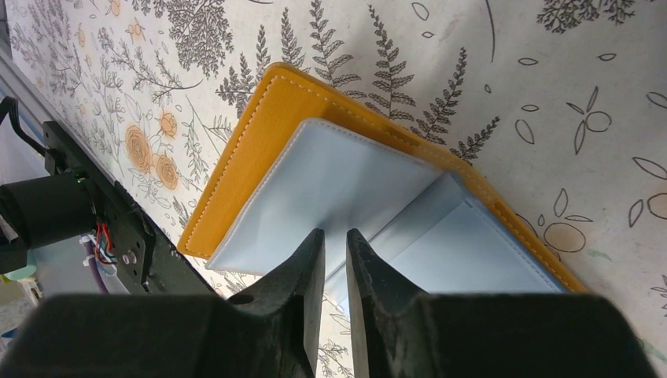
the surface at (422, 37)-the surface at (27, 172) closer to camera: the surface at (422, 37)
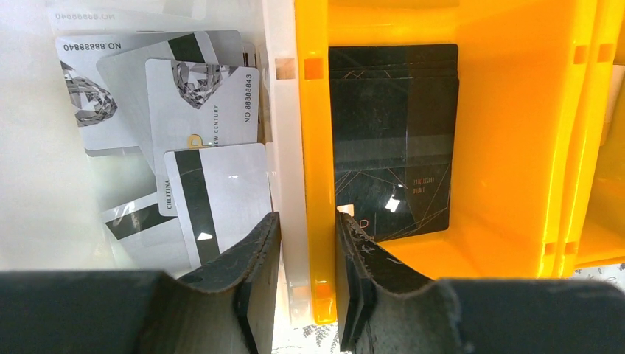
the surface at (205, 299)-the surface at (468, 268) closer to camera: the surface at (205, 299)
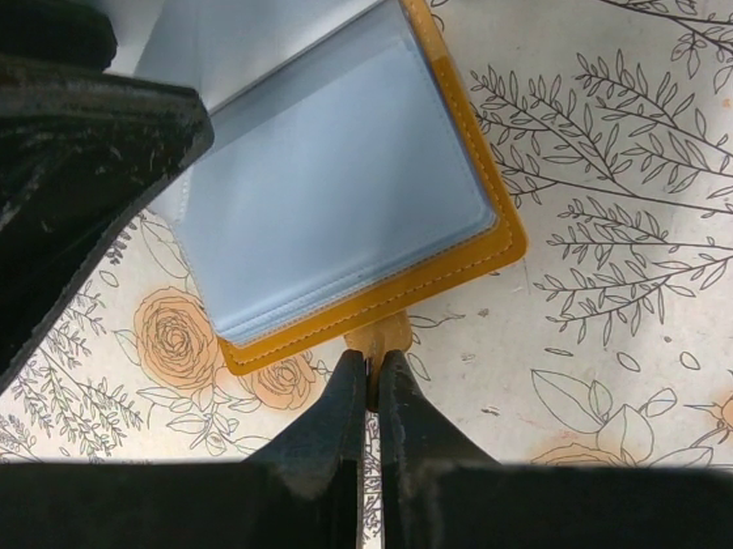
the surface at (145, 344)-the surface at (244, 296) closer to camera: the surface at (244, 296)
